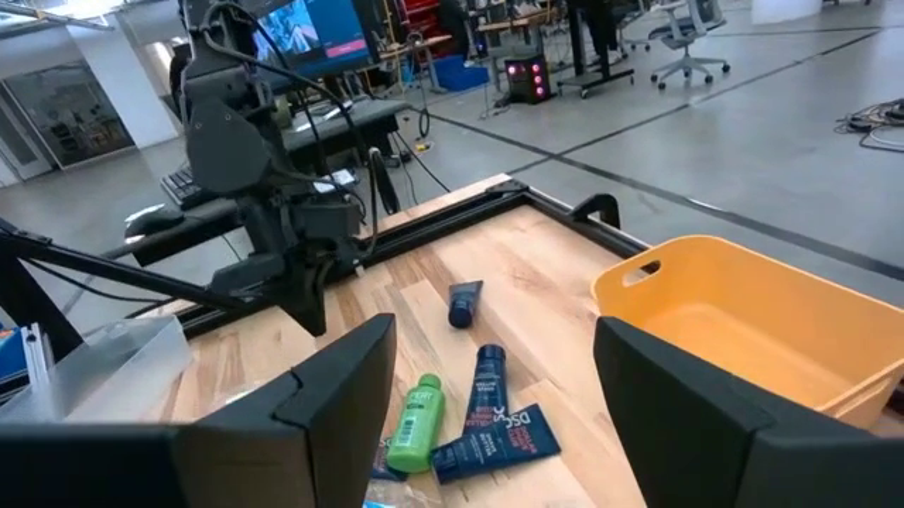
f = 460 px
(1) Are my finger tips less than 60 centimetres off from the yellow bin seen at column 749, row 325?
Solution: Yes.
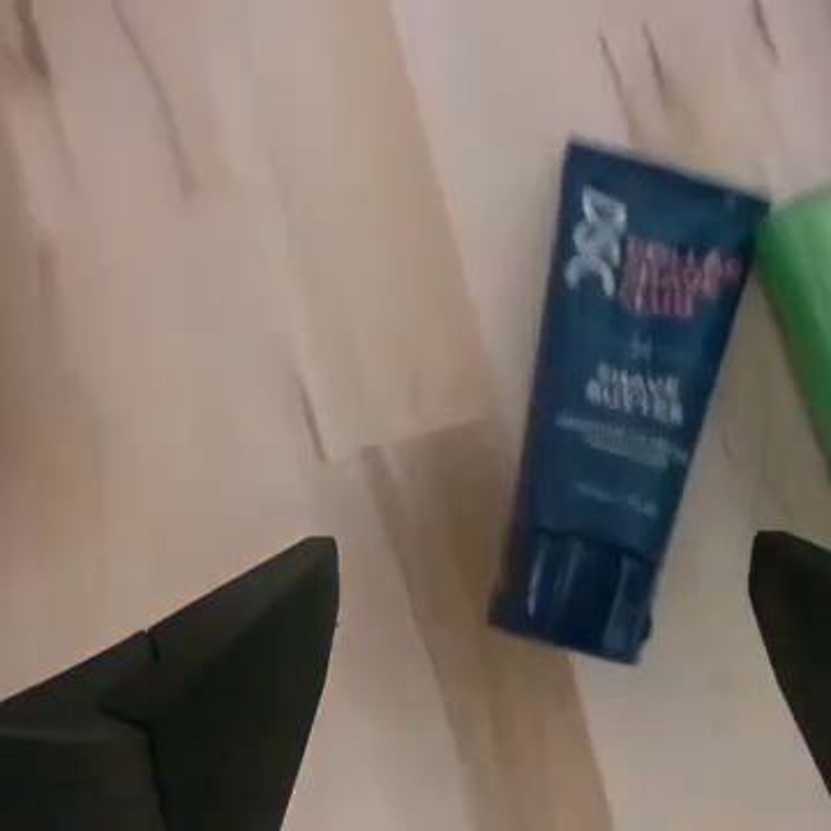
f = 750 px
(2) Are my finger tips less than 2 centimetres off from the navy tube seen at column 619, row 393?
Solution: No.
